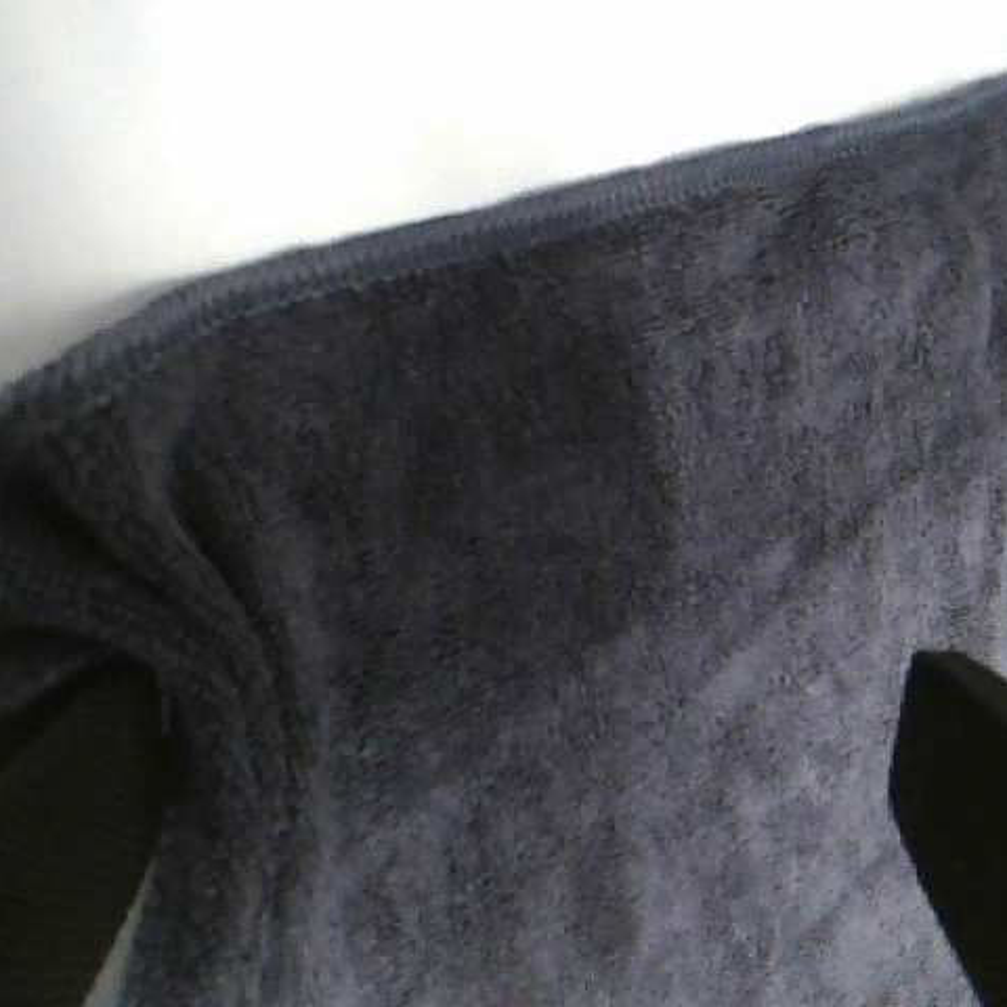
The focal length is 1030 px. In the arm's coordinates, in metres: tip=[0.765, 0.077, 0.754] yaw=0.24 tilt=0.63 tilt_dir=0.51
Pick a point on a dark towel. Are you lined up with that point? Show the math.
Dark towel: at (527, 536)
Going straight down, the gripper lands at: (400, 649)
Offset right in the image ≈ 0.023 m
Offset up in the image ≈ 0.013 m
Image right, in the arm's axes = (cos(yaw), sin(yaw)) = (cos(0.24), sin(0.24)) = (0.971, 0.238)
Image up, in the arm's axes = (-sin(yaw), cos(yaw)) = (-0.238, 0.971)
Move = offset right × image right + offset up × image up = 0.023 × (0.971, 0.238) + 0.013 × (-0.238, 0.971) = (0.019, 0.018) m
Target = tip + move = (0.765, 0.077) + (0.019, 0.018) = (0.784, 0.095) m
Length of the move = √(0.019² + 0.018²) = 0.026 m
Lined up (within 0.02 m)? 0.026 ≥ 0.02, so no
